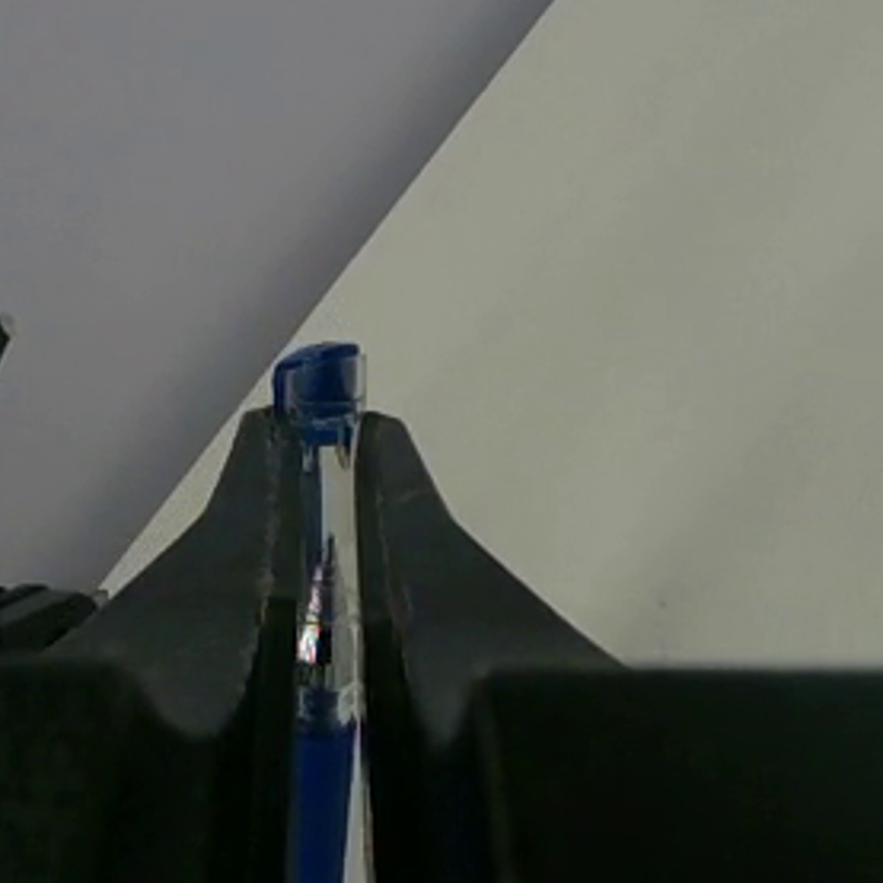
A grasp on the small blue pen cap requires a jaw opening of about 0.010 m.
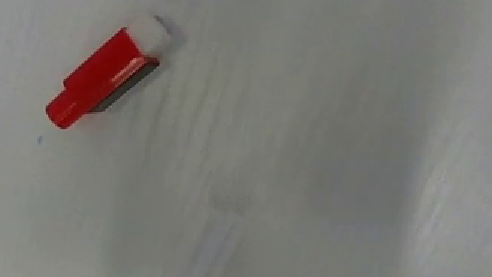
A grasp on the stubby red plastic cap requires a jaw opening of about 0.012 m.
